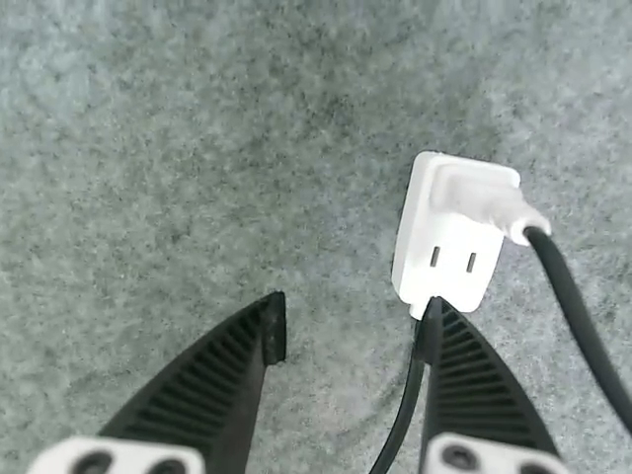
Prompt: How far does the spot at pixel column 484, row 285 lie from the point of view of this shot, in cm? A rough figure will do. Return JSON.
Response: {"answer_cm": 15}

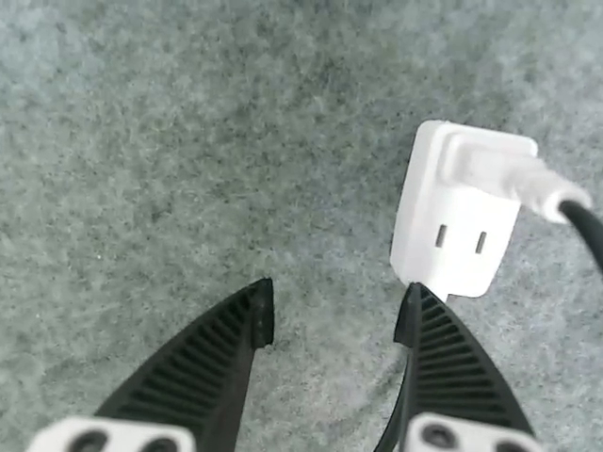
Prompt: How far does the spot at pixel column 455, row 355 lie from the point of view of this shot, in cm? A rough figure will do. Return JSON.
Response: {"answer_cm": 10}

